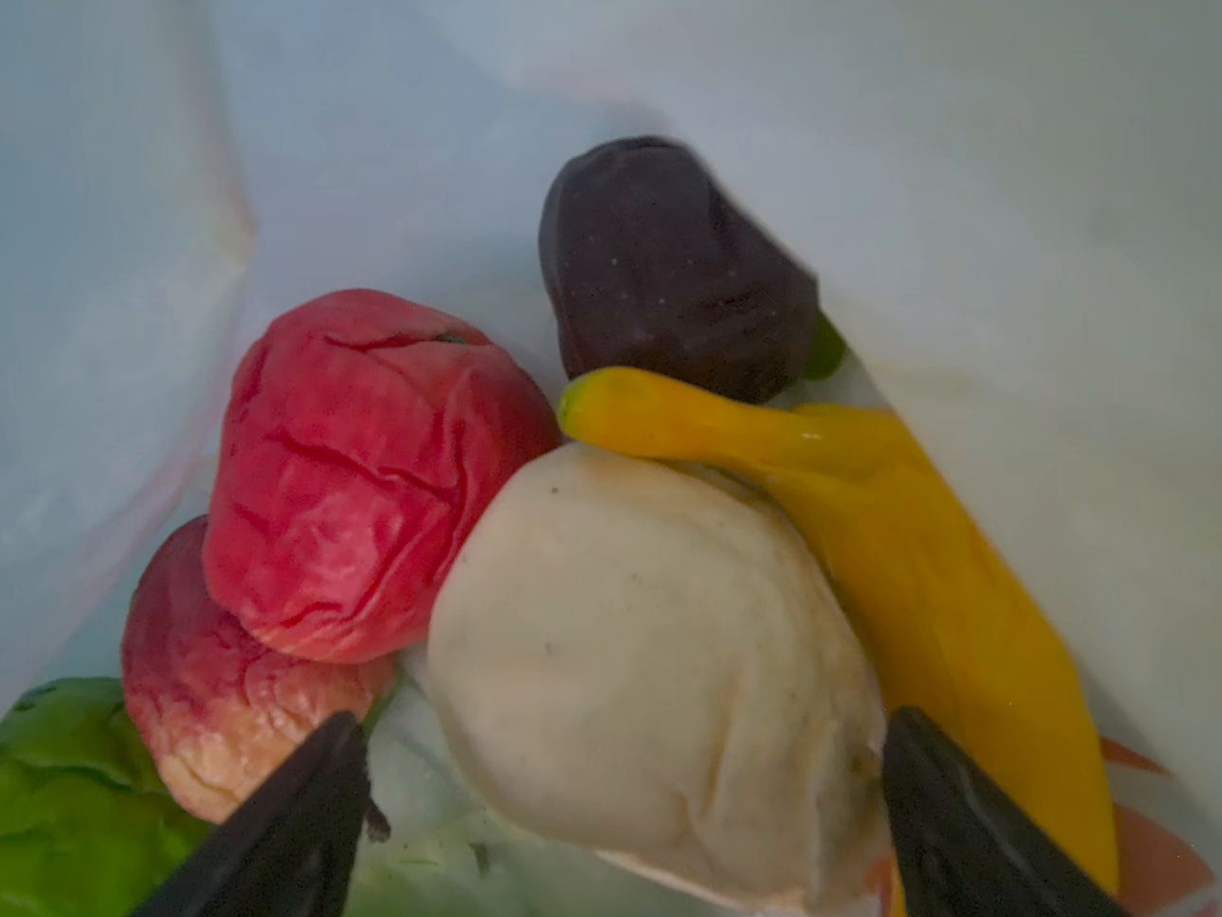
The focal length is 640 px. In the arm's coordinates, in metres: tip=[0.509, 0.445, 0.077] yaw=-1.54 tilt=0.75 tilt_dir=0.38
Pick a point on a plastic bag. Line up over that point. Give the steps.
Plastic bag: at (1074, 71)
Where the gripper would land: (609, 747)
Error right in the image ≈ 0.093 m
Error up in the image ≈ 0.125 m
Image right, in the arm's axes = (cos(yaw), sin(yaw)) = (cos(-1.54), sin(-1.54)) = (0.031, -1.000)
Image up, in the arm's axes = (-sin(yaw), cos(yaw)) = (1.000, 0.031)
Move = error right * image right + error up * image up = 0.093 * (0.031, -1.000) + 0.125 * (1.000, 0.031) = (0.128, -0.089) m
Target = tip + move = (0.509, 0.445) + (0.128, -0.089) = (0.637, 0.356) m
Length of the move = sqrt(0.128^2 + (-0.089)^2) = 0.156 m
Lined up before moving (within 0.02 m)? 0.156 >= 0.02, so no
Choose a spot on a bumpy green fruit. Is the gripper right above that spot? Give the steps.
Bumpy green fruit: at (52, 833)
Where the gripper would land: (609, 747)
Error right in the image ≈ -0.128 m
Error up in the image ≈ -0.030 m
Image right, in the arm's axes = (cos(yaw), sin(yaw)) = (cos(-1.54), sin(-1.54)) = (0.031, -1.000)
Image up, in the arm's axes = (-sin(yaw), cos(yaw)) = (1.000, 0.031)
Move = error right * image right + error up * image up = -0.128 * (0.031, -1.000) + (-0.030) * (1.000, 0.031) = (-0.034, 0.127) m
Target = tip + move = (0.509, 0.445) + (-0.034, 0.127) = (0.475, 0.572) m
Length of the move = sqrt((-0.034)^2 + 0.127^2) = 0.131 m
Lined up (within 0.02 m)? 0.131 >= 0.02, so no
